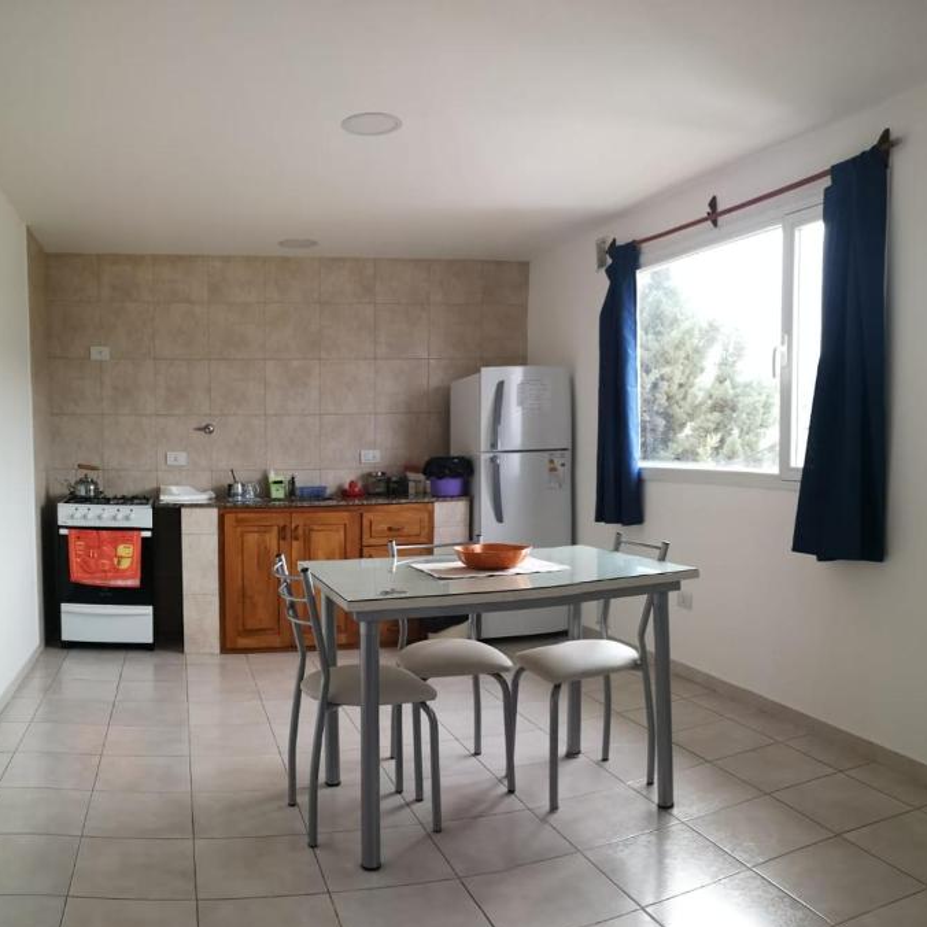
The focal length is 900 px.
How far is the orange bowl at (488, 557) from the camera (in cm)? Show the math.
Opposite edges: (457, 553), (528, 553)
Physical size ≈ 24.0 cm
Size in the image = 528 − 457 = 71 px
Depth = focal length × physical size / size in the image = 900 × 24.0 / 71 = 304.2 cm
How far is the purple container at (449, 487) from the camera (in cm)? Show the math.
Opposite edges: (429, 487), (466, 487)
Physical size ≈ 23.6 cm
Size in the image = 466 − 429 = 37 px
Depth = focal length × physical size / size in the image = 900 × 23.6 / 37 = 574.1 cm
